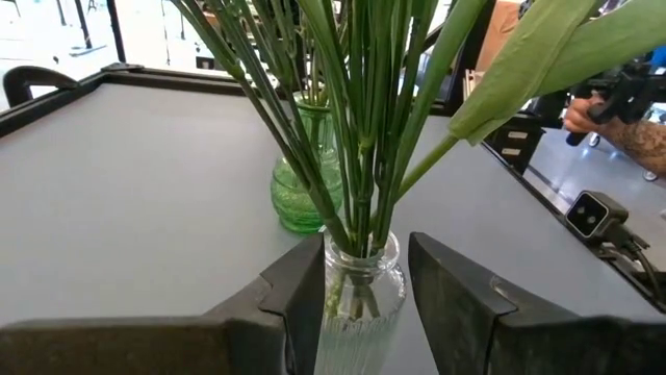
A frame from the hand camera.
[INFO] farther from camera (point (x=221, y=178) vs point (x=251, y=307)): Point (x=221, y=178)
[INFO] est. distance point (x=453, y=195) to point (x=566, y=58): 38.1 cm
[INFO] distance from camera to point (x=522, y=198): 47.3 cm
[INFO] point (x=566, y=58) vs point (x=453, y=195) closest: Point (x=566, y=58)
